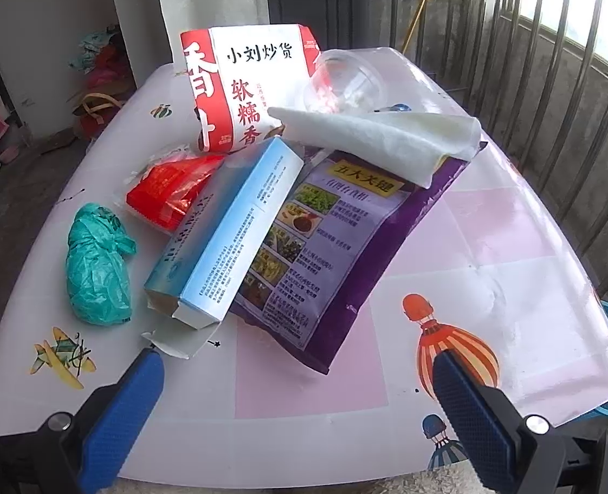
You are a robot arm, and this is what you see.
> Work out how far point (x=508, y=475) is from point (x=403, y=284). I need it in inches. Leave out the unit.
7.6
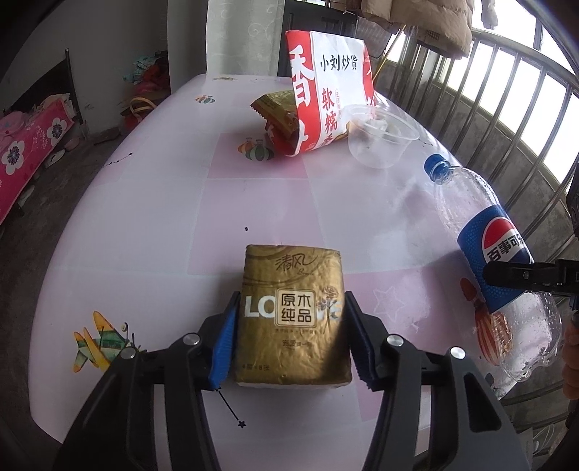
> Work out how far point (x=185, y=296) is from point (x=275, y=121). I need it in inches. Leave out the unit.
7.4
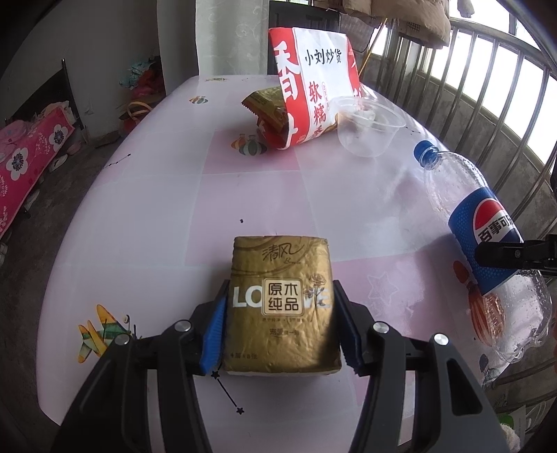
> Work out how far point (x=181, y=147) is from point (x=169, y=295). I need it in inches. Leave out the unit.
6.9
